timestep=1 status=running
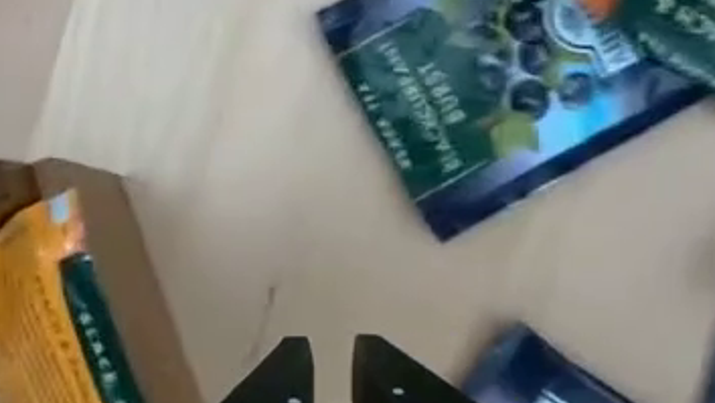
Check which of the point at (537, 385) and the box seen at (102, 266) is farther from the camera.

the point at (537, 385)

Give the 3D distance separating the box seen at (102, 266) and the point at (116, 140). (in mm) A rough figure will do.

approx. 50 millimeters

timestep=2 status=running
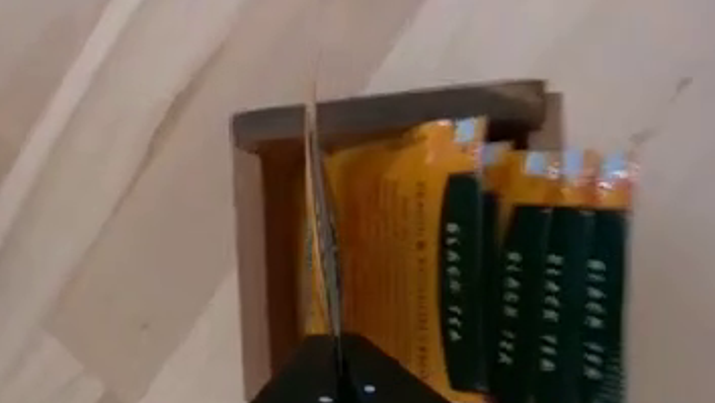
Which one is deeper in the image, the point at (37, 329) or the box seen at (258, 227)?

the point at (37, 329)

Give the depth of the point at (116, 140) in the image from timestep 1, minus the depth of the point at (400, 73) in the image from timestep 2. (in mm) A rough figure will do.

-46 millimeters

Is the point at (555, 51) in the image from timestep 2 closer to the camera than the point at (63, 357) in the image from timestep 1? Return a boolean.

false

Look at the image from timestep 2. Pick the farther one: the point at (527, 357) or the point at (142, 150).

the point at (142, 150)

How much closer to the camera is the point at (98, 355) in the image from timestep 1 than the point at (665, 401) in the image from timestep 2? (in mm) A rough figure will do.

76 millimeters

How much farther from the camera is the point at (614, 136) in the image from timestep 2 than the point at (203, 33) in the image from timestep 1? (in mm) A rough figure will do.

32 millimeters

